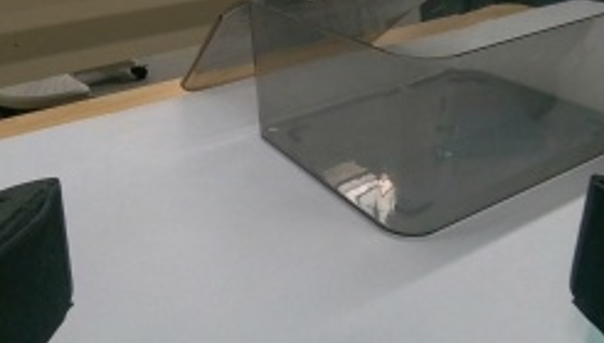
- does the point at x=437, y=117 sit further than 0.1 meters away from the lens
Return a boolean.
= true
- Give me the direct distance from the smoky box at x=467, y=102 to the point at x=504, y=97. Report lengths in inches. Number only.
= 1
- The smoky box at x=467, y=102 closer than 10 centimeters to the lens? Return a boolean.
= false
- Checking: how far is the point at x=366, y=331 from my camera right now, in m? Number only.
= 0.23
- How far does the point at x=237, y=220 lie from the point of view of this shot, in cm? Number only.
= 30
